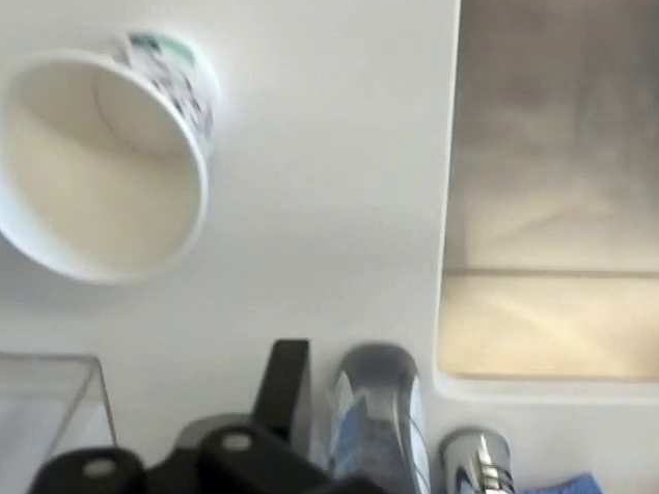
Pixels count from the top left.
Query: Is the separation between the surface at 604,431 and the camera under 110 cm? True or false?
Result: True
